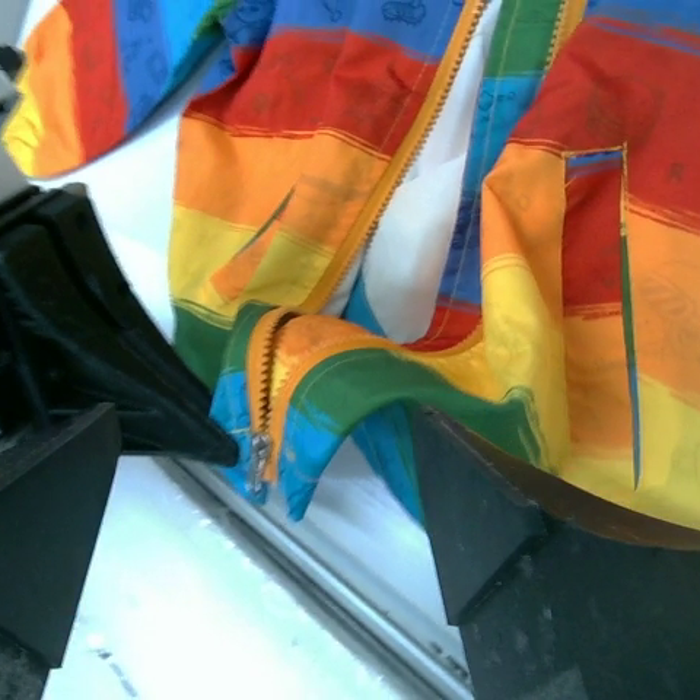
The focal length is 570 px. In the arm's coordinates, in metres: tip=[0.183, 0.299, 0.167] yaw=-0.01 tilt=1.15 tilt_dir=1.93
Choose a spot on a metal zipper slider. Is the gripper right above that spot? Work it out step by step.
Metal zipper slider: at (261, 445)
Where the gripper would land: (360, 421)
Error right in the picture ≈ -0.049 m
Error up in the picture ≈ -0.008 m
Picture right, in the arm's axes = (cos(yaw), sin(yaw)) = (cos(-0.01), sin(-0.01)) = (1.000, -0.010)
Picture up, in the arm's axes = (-sin(yaw), cos(yaw)) = (0.010, 1.000)
Move = error right × picture right + error up × picture up = -0.049 × (1.000, -0.010) + (-0.008) × (0.010, 1.000) = (-0.049, -0.008) m
Goal = tip + move = (0.183, 0.299) + (-0.049, -0.008) = (0.134, 0.291) m
Length of the move = √((-0.049)² + (-0.008)²) = 0.050 m
Lined up (within 0.02 m)? 0.050 ≥ 0.02, so no
